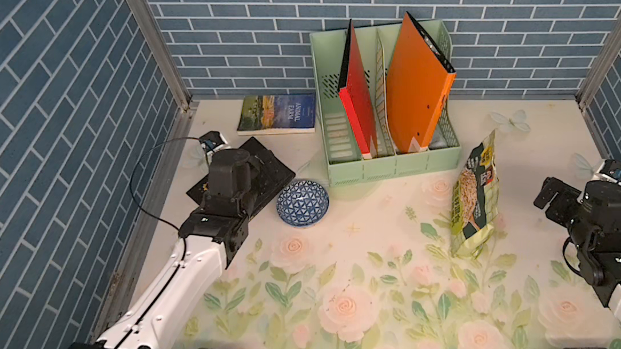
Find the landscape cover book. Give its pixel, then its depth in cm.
(260, 114), 118.0 cm
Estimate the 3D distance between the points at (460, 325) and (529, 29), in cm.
74.0
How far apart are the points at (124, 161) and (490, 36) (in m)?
0.951
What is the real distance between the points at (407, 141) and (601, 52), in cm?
60.1
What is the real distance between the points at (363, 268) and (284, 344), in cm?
21.5
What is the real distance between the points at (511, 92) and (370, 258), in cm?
67.6
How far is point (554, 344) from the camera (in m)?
0.816
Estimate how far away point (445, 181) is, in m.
1.051
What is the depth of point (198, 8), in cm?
103.9
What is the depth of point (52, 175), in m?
0.747
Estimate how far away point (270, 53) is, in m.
1.142
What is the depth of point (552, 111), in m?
1.220
